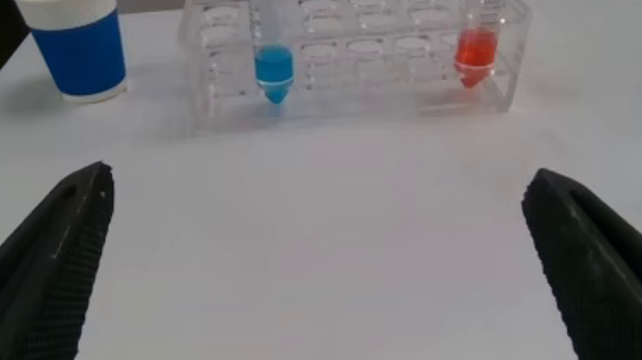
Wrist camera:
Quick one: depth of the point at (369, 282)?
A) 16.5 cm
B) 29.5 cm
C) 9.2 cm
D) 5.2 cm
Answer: B)
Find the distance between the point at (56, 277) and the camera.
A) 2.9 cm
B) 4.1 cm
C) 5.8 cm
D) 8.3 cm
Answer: D)
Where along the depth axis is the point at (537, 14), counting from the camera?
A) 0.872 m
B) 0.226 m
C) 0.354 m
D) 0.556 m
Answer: D)
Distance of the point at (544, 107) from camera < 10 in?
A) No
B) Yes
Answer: A)
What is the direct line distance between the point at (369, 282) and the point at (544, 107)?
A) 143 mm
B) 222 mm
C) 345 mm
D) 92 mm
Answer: B)
